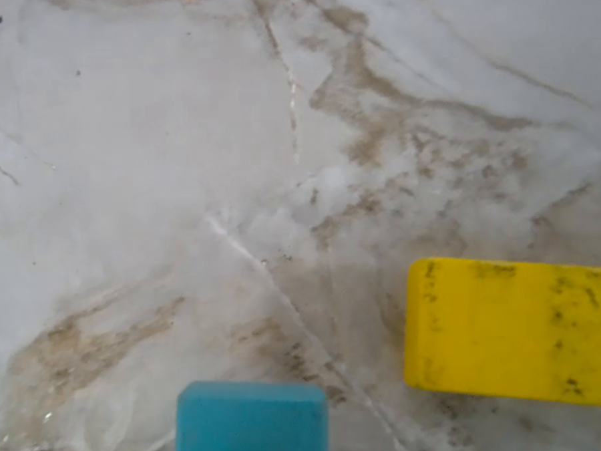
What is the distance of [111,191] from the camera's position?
0.132m

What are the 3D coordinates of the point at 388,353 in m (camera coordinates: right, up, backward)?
(0.023, -0.032, -0.119)

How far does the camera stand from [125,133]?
0.448 feet

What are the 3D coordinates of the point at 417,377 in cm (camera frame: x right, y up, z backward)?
(2.7, -3.3, -10.5)

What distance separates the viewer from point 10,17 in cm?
14.7

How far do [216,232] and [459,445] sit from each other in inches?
3.28

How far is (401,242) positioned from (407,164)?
21mm

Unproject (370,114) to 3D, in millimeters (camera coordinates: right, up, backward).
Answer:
(19, 29, -136)

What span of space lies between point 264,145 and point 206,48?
1.37 inches

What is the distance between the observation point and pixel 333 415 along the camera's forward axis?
0.115 meters

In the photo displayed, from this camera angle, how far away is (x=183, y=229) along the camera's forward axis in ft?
0.424

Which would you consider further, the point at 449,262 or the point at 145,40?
the point at 145,40

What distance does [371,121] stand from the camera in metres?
0.136

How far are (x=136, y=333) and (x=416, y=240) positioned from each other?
8.2 centimetres

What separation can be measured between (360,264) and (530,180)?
1.97 inches

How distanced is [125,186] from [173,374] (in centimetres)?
5.4

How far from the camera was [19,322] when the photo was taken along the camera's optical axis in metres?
0.124

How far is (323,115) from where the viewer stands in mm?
136

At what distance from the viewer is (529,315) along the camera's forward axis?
108 mm

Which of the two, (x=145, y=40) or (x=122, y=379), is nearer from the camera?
(x=122, y=379)
